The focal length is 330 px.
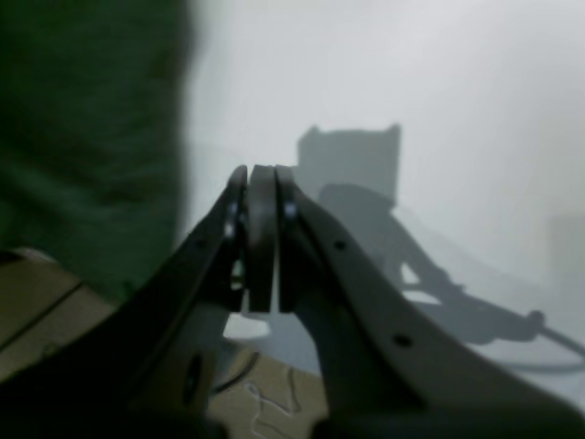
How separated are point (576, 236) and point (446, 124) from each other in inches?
2.31

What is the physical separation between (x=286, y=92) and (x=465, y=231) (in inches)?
3.34

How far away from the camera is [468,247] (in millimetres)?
131

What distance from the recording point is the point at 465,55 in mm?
109

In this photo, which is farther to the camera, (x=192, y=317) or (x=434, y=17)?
(x=434, y=17)

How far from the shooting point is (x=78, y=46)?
0.138 metres

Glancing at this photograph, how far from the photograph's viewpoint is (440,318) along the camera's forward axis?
145 mm

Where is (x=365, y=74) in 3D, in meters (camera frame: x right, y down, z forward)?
(0.025, -0.050, 0.118)

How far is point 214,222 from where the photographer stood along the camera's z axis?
0.291 ft

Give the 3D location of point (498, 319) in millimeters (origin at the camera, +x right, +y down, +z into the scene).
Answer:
(82, 40, 139)

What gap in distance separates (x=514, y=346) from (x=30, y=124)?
24.7cm

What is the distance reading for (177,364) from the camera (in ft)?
0.193

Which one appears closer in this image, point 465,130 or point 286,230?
point 286,230

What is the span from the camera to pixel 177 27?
0.127 meters

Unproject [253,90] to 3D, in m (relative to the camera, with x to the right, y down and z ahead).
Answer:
(-0.016, -0.050, 0.130)

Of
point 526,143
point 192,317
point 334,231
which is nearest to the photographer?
point 192,317

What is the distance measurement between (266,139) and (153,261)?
9.7 centimetres

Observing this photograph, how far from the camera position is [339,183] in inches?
5.29

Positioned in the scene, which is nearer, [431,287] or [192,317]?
[192,317]

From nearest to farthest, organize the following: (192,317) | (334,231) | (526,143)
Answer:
(192,317) → (334,231) → (526,143)

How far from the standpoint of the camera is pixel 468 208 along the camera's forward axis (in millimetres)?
126

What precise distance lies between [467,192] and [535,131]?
0.027m
